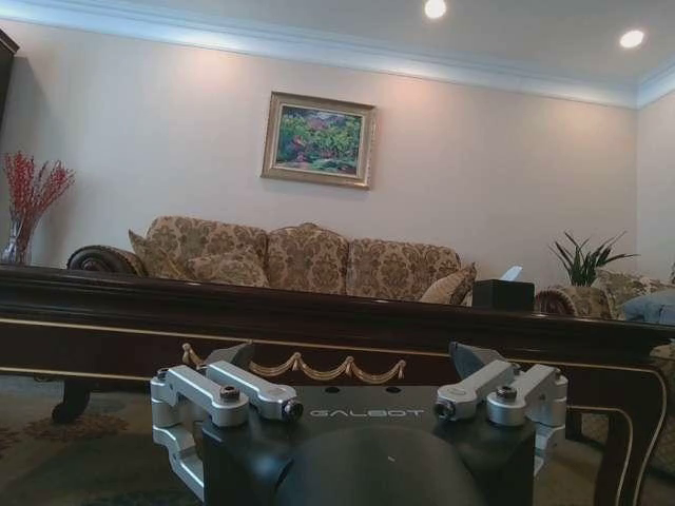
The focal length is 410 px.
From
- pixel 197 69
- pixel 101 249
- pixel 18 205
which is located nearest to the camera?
pixel 101 249

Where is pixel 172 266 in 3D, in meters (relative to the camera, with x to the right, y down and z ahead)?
(-0.818, 0.051, 2.115)

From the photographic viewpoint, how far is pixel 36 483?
96.7 centimetres

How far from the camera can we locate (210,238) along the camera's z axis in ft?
8.314

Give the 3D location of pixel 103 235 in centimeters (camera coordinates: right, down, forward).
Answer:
(-152.6, -13.9, 274.8)

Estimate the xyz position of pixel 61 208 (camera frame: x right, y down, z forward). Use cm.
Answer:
(-180.8, -32.3, 274.0)

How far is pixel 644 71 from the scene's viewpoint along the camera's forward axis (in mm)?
3131

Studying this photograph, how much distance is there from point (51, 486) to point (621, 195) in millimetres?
3827

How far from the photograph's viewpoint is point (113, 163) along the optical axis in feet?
9.233

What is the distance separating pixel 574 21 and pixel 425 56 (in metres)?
0.992

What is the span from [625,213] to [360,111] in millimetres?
2217

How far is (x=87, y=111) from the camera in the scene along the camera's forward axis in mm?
2836

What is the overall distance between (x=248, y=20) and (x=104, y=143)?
1349 mm

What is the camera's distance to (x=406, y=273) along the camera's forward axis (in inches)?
102.24

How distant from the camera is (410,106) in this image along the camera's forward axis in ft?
10.165

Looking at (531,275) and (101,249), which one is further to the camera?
(531,275)

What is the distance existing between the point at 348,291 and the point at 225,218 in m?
1.005

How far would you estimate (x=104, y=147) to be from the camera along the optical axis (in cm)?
282.1

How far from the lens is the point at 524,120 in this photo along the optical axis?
318.9cm

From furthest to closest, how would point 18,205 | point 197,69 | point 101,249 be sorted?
point 197,69
point 18,205
point 101,249

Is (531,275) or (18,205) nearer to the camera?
(18,205)

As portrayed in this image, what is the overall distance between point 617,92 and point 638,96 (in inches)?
6.96

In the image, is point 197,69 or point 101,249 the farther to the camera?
point 197,69
